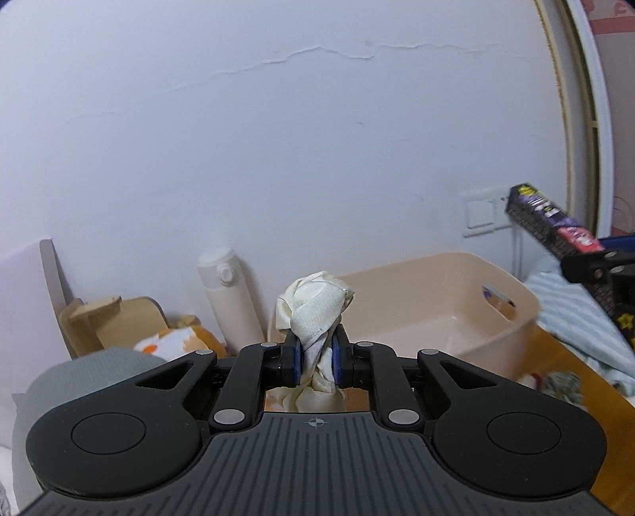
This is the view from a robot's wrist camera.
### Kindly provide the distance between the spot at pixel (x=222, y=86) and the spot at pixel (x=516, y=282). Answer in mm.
496 mm

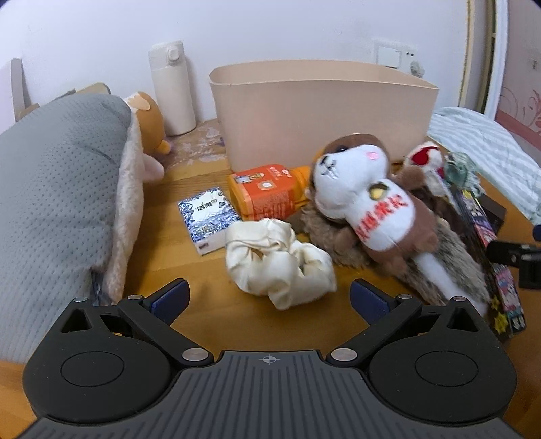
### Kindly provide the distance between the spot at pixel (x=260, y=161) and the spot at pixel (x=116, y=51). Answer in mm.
392 mm

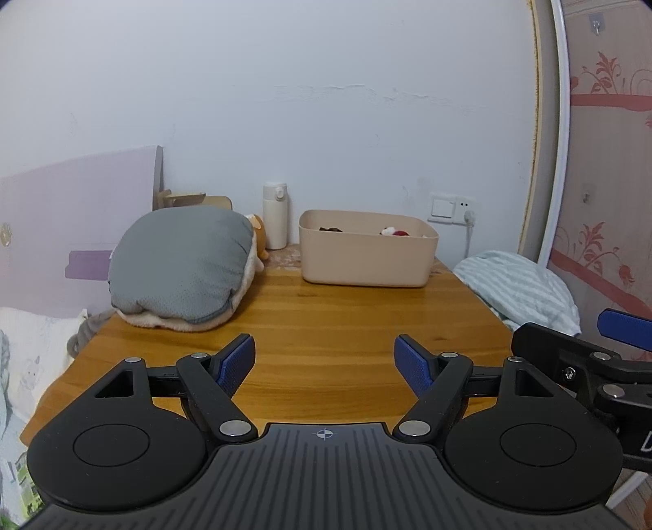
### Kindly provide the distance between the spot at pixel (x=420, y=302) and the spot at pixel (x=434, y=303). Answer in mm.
29 mm

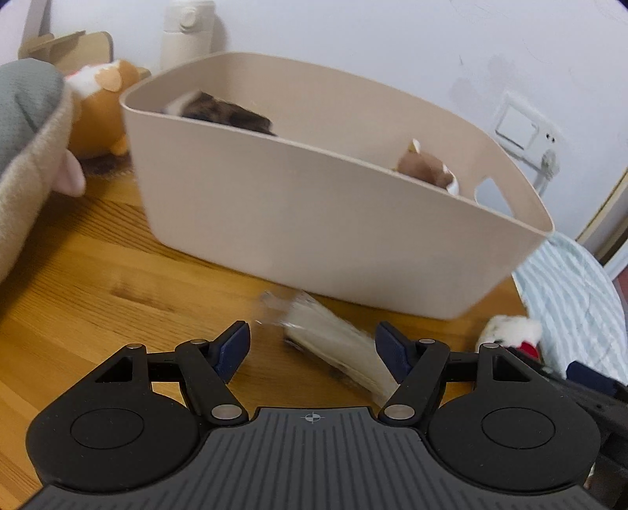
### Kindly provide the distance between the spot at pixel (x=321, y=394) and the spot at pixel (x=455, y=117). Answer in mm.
299 mm

